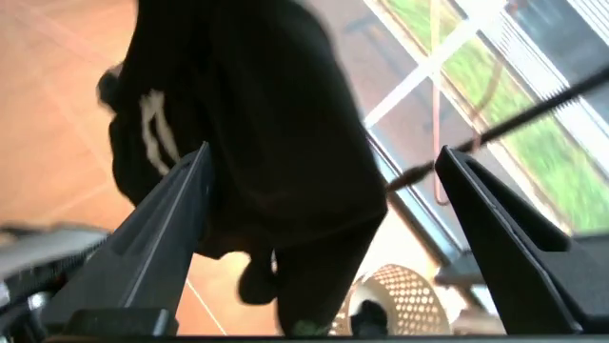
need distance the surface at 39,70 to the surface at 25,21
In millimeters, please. about 245 millimeters
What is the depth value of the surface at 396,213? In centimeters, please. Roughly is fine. about 148 centimeters
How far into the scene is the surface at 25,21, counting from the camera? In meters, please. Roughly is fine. about 1.25 meters
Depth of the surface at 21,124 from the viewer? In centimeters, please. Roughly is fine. about 112 centimeters
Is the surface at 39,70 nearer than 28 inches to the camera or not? no
